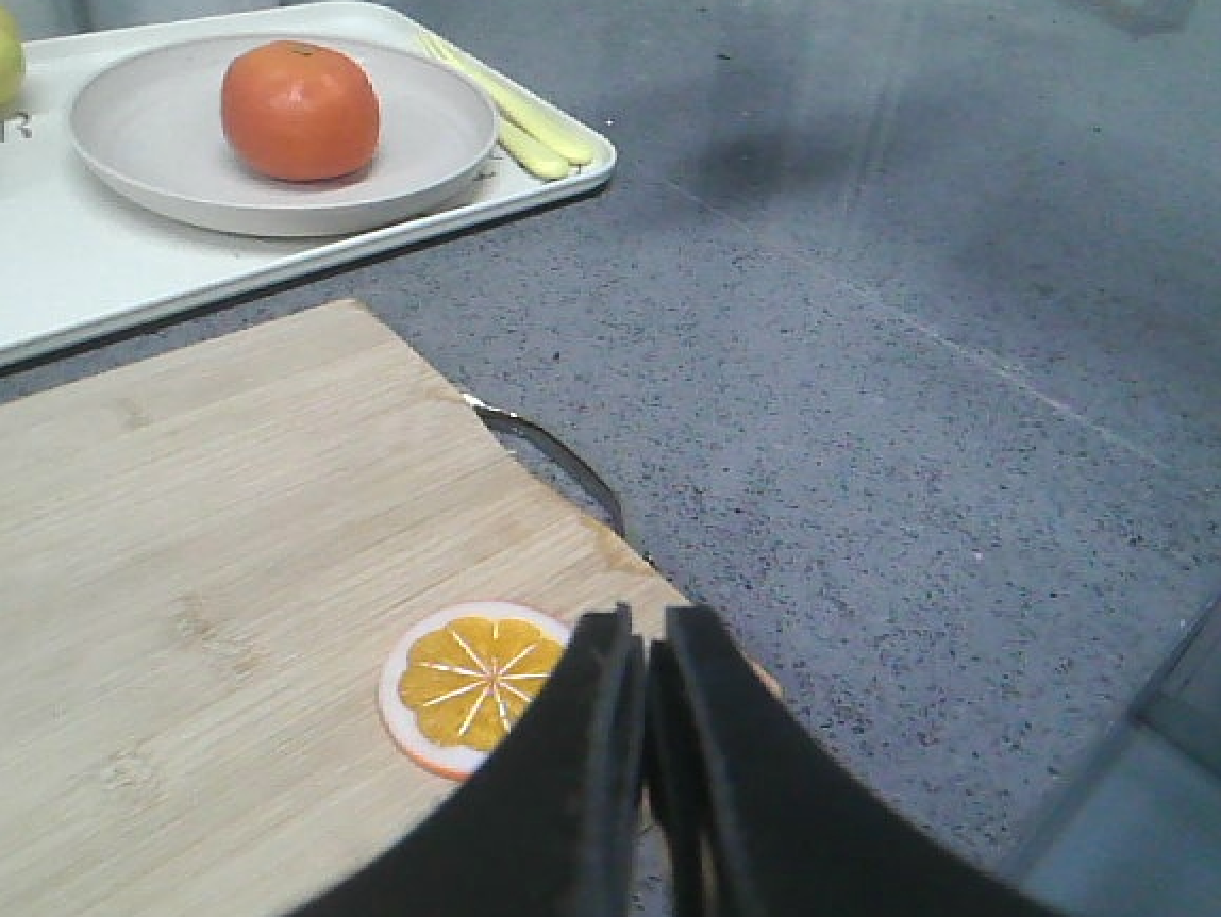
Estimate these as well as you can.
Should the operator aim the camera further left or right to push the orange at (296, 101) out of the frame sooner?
Right
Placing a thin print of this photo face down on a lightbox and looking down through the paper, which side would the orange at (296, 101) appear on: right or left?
Right
